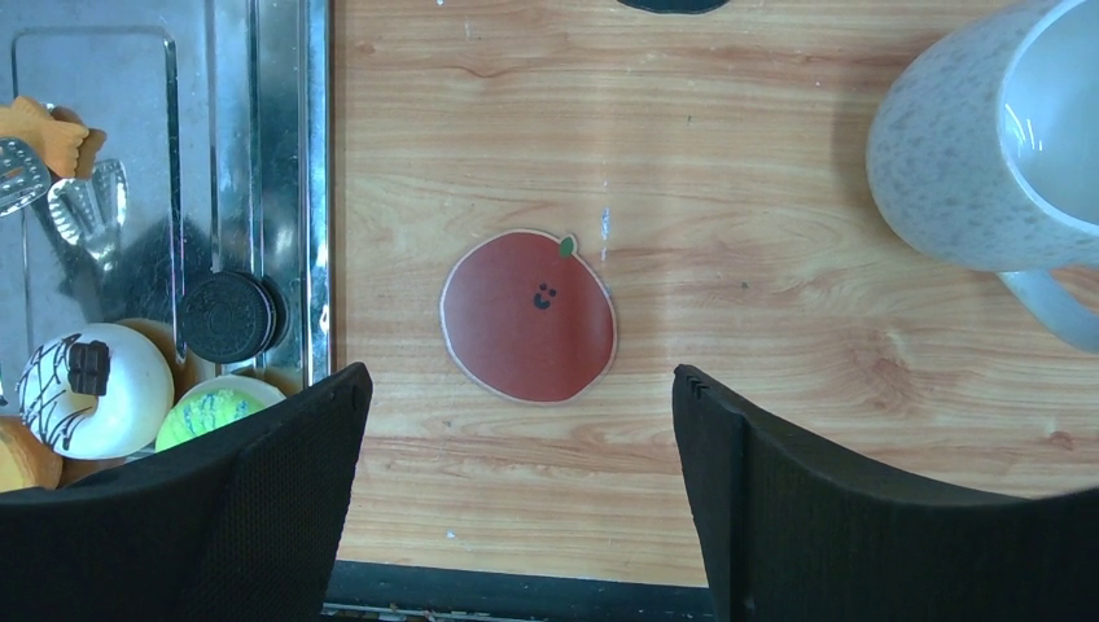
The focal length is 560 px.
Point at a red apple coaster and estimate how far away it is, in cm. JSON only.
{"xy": [524, 305], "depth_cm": 27.2}
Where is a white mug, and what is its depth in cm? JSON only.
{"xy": [983, 152], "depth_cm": 17.3}
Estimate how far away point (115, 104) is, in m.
0.282
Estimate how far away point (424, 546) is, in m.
0.288
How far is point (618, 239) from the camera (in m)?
0.266
